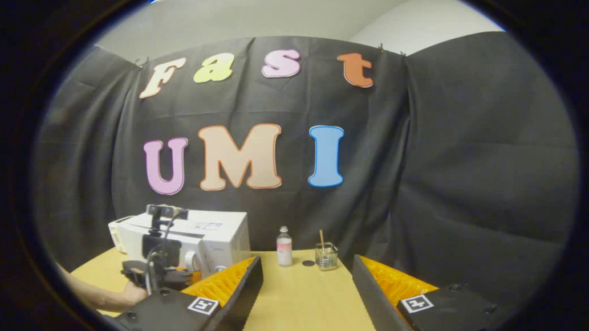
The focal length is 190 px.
- deeper object, the spot at pixel column 426, row 277 vs the spot at pixel column 362, row 61: the spot at pixel column 362, row 61
- the spot at pixel column 455, row 158 depth: 521 millimetres
- the spot at pixel column 186, row 165 distance from viewpoint: 747 millimetres
- the spot at pixel column 217, row 121 distance from viewpoint: 772 millimetres
- the spot at pixel column 270, row 221 depth: 794 millimetres
- the spot at pixel column 328, row 173 observed depth: 823 millimetres
